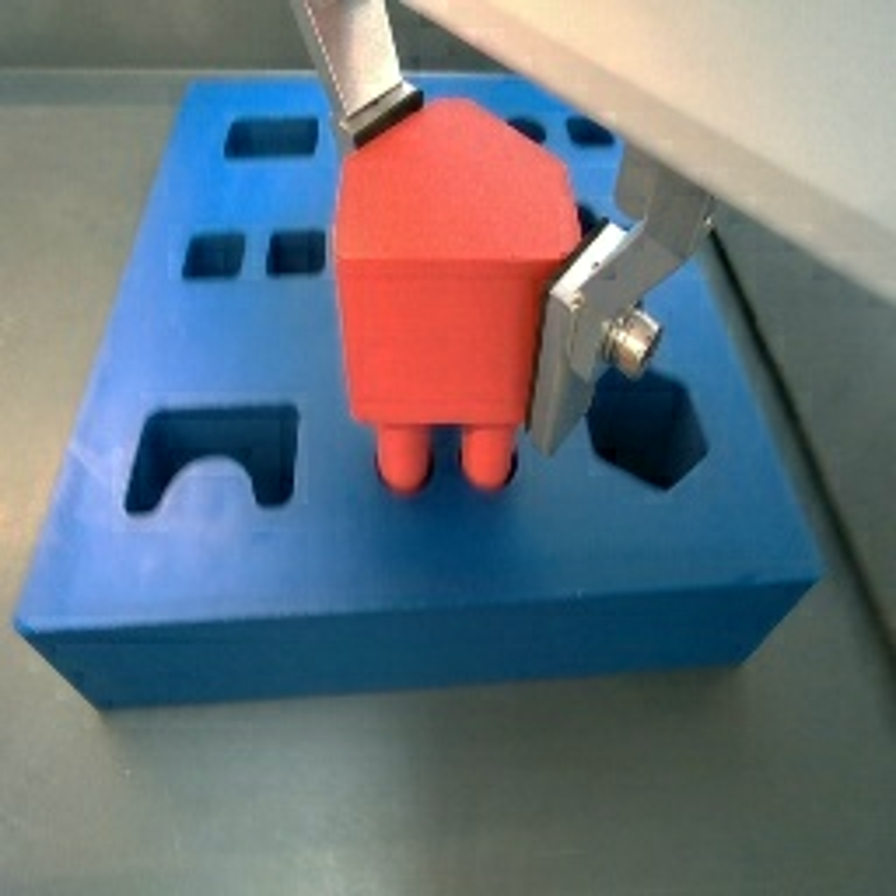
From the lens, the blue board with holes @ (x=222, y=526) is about 6.3 in away.
